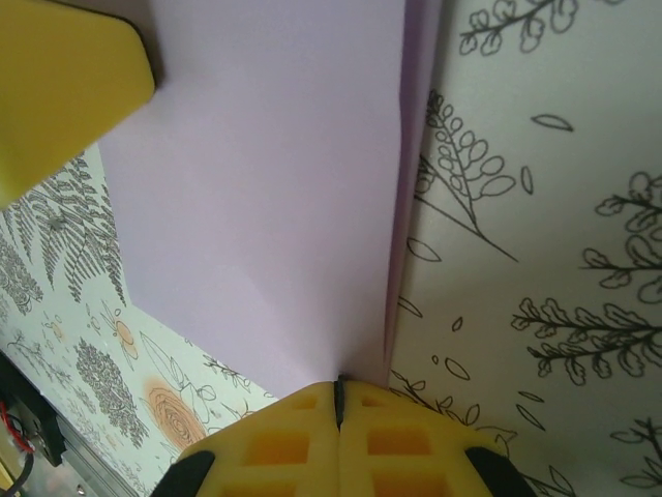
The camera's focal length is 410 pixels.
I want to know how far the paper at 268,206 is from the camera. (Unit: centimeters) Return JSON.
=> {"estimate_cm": 8.4}
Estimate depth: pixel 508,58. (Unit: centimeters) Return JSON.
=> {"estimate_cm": 5.1}
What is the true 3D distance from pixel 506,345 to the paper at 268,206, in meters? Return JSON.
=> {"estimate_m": 0.052}
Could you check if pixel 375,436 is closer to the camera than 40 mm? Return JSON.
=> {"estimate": false}
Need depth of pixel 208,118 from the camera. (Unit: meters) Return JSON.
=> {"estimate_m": 0.085}
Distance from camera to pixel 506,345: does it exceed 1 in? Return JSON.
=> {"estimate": true}
